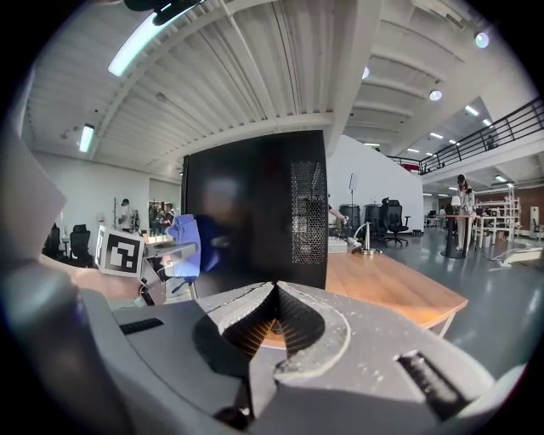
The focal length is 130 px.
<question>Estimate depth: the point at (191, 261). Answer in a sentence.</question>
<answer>The distance from the camera to the point at (191, 261) comes out to 0.259 m.</answer>
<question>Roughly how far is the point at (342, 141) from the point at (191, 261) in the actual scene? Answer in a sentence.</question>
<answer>The distance of the point at (342, 141) from the point at (191, 261) is about 4.788 m.</answer>
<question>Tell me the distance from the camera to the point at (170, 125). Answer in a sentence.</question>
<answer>Looking through the camera, the point at (170, 125) is about 1.805 m away.</answer>
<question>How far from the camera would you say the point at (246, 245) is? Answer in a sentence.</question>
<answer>The estimated depth of the point at (246, 245) from the camera is 0.274 m.</answer>
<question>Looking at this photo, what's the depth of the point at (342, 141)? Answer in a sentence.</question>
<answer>Looking through the camera, the point at (342, 141) is about 3.514 m away.</answer>
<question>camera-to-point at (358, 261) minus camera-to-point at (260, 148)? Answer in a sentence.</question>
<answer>Taking the point at (260, 148) as the reference, the point at (358, 261) is farther away by 0.535 m.</answer>
